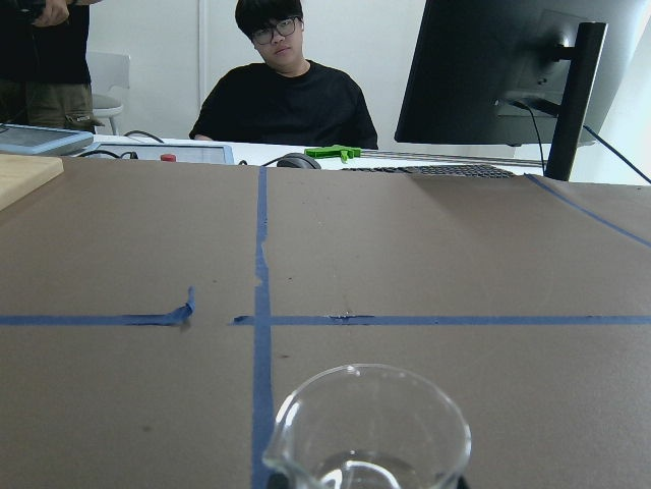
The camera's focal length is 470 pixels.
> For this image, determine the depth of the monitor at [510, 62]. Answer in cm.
74.7 centimetres.
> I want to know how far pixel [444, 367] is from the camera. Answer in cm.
26.7 centimetres.
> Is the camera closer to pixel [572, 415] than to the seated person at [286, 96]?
Yes.
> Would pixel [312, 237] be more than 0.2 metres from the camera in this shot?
Yes.
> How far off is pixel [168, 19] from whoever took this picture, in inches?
88.3 inches.
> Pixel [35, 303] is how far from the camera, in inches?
11.6 inches.
